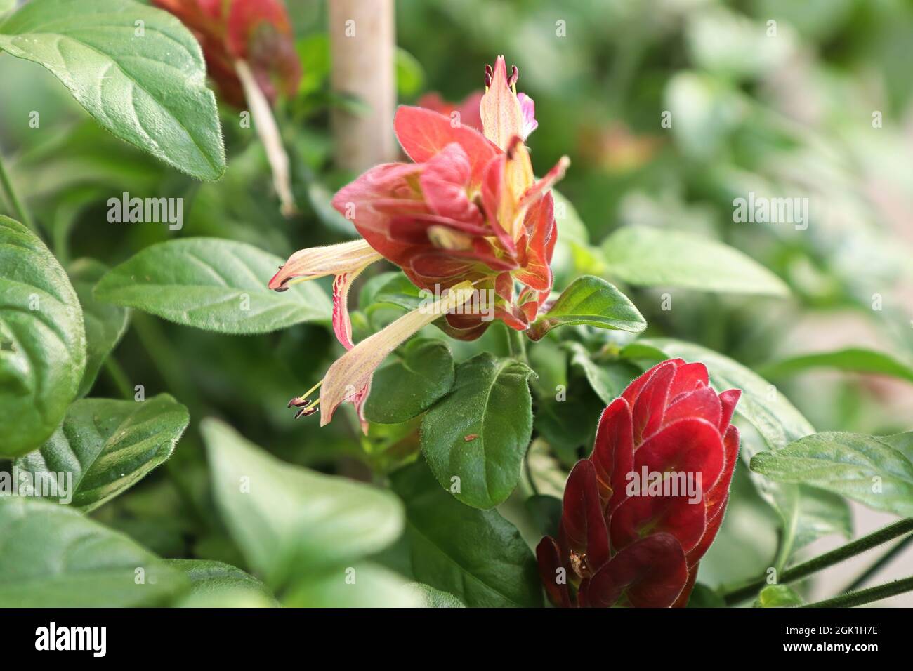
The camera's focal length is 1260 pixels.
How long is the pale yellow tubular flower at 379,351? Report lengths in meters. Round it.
0.03
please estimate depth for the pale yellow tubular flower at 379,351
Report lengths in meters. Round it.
0.21
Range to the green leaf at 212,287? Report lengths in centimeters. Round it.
23
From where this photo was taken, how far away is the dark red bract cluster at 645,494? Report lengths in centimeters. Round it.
20
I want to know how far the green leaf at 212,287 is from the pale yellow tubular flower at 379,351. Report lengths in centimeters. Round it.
4
